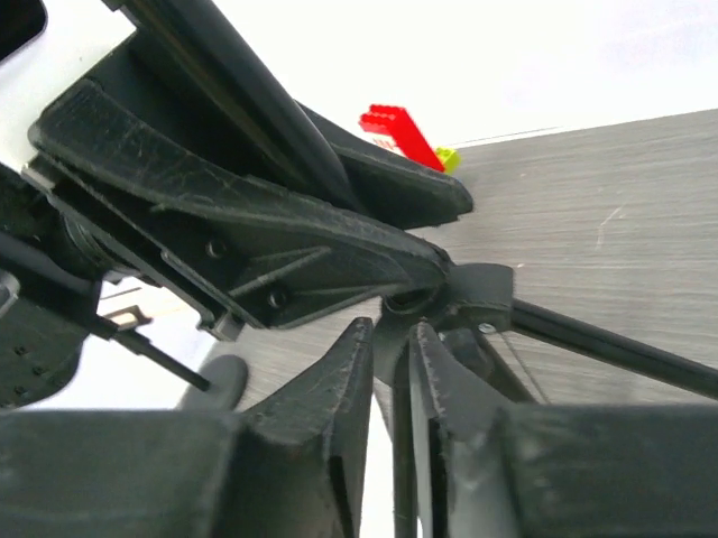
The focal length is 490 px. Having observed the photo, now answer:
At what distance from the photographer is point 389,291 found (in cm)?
15.9

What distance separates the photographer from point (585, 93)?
1.867ft

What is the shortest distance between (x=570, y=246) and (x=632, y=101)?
0.694ft

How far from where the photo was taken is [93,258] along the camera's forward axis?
8.83 inches

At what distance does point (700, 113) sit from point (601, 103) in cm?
11.5

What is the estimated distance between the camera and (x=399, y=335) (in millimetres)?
183

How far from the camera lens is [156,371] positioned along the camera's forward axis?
30.90 inches

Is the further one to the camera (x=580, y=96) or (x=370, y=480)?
(x=580, y=96)

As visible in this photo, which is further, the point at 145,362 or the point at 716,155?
the point at 145,362

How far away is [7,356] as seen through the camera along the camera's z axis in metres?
0.233

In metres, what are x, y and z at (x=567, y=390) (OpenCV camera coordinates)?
(0.175, 0.102, 0.391)

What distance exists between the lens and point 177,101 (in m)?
0.149

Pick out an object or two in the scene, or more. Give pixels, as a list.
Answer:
- thin tripod leg [401,471]

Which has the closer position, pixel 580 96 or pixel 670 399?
pixel 670 399

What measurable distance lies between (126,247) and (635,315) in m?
0.390

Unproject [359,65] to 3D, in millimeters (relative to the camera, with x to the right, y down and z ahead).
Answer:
(2, -297, 712)

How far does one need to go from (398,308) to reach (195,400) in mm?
573

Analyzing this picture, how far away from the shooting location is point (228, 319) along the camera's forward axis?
187mm
